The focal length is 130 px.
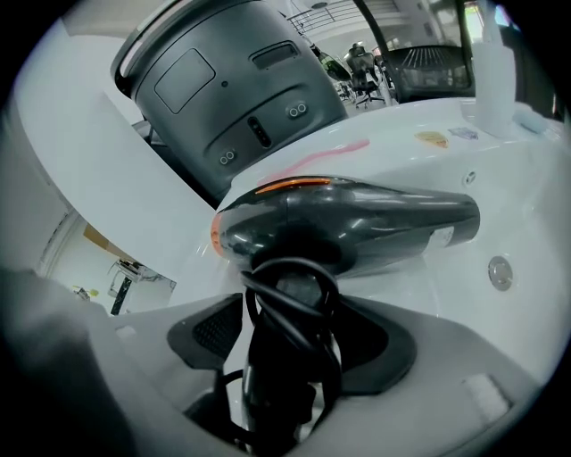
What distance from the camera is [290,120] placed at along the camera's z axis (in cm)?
30.6

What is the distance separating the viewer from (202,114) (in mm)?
260

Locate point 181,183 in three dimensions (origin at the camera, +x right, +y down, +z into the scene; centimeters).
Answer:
(-32.3, -13.9, 34.3)

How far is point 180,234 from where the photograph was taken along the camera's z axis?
1.173ft

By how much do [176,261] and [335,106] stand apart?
674mm

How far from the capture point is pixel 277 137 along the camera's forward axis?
0.34 metres

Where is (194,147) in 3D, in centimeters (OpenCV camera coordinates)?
(-27.8, -24.4, 32.4)

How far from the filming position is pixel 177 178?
332 mm

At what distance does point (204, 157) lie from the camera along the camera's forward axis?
0.35 m

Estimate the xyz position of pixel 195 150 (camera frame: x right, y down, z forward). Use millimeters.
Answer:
(-275, -238, 331)

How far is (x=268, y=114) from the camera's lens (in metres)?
0.29

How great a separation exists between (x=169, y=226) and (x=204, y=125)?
307 mm

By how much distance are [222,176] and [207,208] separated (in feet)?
0.39

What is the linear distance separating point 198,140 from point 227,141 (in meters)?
0.09

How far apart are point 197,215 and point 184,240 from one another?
3.61 inches

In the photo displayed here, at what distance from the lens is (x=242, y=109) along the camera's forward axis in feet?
0.89

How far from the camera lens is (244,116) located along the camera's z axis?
0.939 feet

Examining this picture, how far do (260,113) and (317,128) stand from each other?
6.26 inches
